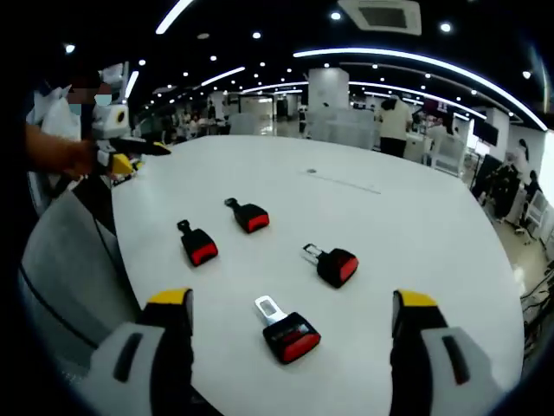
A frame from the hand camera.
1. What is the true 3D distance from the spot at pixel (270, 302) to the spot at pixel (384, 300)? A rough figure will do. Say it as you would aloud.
sixteen centimetres
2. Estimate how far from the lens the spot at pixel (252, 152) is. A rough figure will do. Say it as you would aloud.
eighty-nine centimetres
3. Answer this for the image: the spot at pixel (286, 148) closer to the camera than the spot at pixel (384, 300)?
no
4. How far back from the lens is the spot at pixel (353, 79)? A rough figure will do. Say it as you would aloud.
four hundred sixty-three centimetres
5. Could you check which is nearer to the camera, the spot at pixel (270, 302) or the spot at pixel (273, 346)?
the spot at pixel (273, 346)
